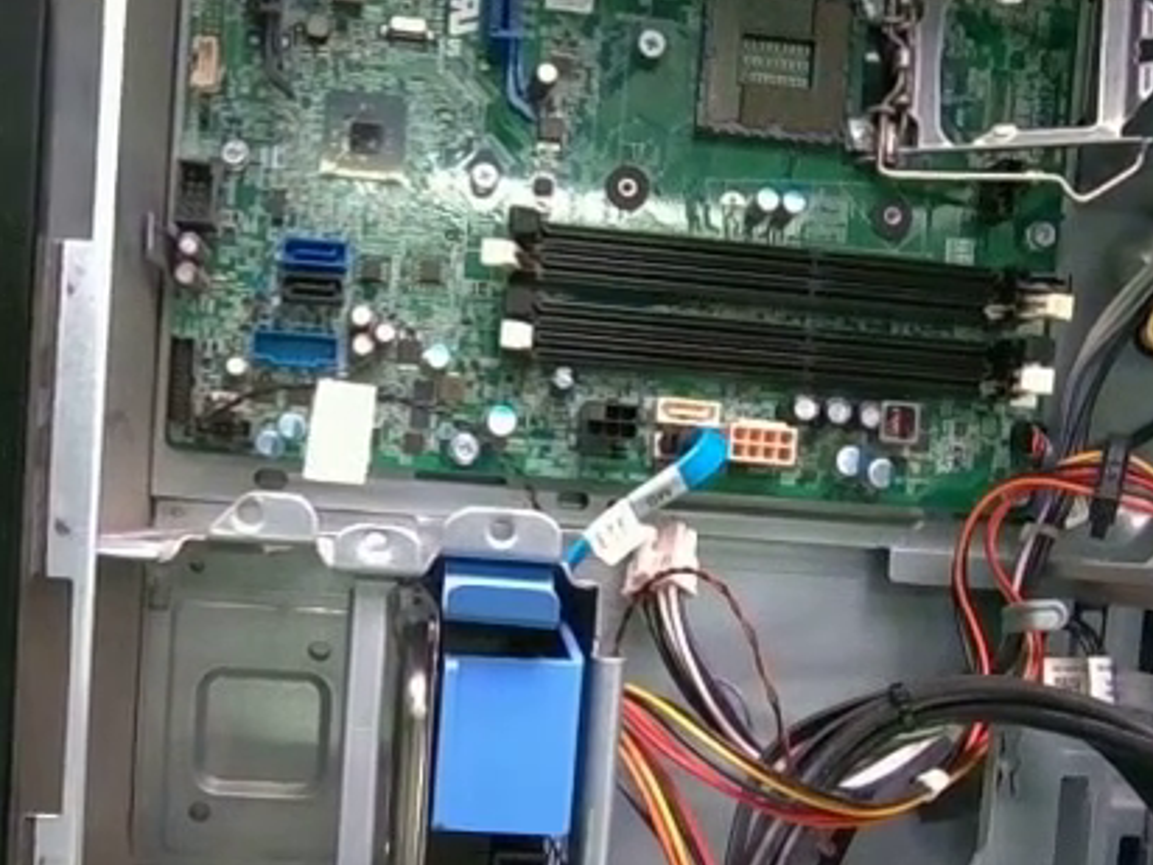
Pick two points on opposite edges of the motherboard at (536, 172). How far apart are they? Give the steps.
Physical size ≈ 24.2 cm
Endpoints: (179, 150), (1061, 205)
Size in pixels = √((1061 - 179)² + (205 - 150)²) = 884 px
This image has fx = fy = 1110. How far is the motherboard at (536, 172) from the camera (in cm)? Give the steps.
Depth = focal length × physical size / size in pixels = 1110 × 24.2 / 884 = 30.4 cm
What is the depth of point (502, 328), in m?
0.276
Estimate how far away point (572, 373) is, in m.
0.299
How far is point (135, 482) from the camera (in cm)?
27.6
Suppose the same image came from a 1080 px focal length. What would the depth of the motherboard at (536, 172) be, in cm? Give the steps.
Depth = focal length × physical size / size in pixels = 1080 × 24.2 / 884 = 29.6 cm
